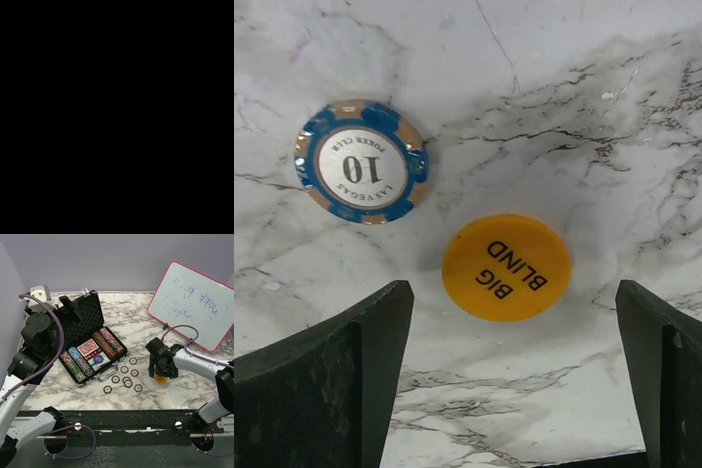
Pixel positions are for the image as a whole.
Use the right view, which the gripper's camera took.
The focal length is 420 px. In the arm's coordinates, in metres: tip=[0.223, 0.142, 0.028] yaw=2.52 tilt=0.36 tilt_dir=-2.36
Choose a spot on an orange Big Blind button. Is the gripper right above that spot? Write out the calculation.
Orange Big Blind button: pixel (505, 268)
Where the gripper would land: (515, 269)
Error right in the image: about -0.004 m
Error up in the image: about 0.000 m
Image right, in the arm's axes = (cos(yaw), sin(yaw)) = (cos(2.52), sin(2.52)) = (-0.813, 0.582)
Image up, in the arm's axes = (-sin(yaw), cos(yaw)) = (-0.582, -0.813)
Move = error right * image right + error up * image up = -0.004 * (-0.813, 0.582) + 0.000 * (-0.582, -0.813) = (0.003, -0.002) m
Target = tip + move = (0.223, 0.142) + (0.003, -0.002) = (0.226, 0.140) m
Length of the move = sqrt(0.003^2 + (-0.002)^2) = 0.004 m
Lined up (within 0.02 m)? 0.004 < 0.02, so yes
